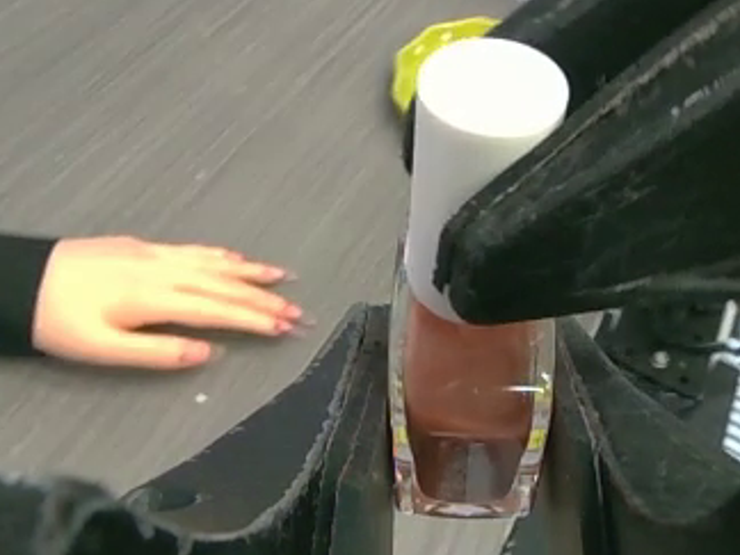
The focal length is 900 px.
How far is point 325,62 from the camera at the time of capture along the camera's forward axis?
2.385 feet

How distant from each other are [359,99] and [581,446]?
2.094ft

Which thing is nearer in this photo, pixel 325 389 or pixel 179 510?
pixel 179 510

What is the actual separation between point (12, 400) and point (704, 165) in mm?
484

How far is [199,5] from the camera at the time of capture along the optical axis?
0.742 m

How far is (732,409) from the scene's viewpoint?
22.91 inches

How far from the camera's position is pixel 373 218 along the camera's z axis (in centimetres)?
63.3

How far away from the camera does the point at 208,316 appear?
52.7cm

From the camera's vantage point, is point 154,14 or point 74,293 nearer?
point 74,293

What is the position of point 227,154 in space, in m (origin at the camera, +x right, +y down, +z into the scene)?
(-0.099, -0.088, 0.645)

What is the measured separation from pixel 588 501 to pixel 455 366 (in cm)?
3.4

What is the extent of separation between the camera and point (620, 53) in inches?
3.89

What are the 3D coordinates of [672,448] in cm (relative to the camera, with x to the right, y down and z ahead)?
(2.9, 1.7, 8.6)

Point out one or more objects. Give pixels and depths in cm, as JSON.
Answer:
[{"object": "polish bottle", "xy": [473, 398], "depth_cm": 10.7}]

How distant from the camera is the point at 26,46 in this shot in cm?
67.5

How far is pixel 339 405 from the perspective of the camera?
0.103 metres

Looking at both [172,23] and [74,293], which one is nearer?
[74,293]

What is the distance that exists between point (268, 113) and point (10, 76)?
0.178 m
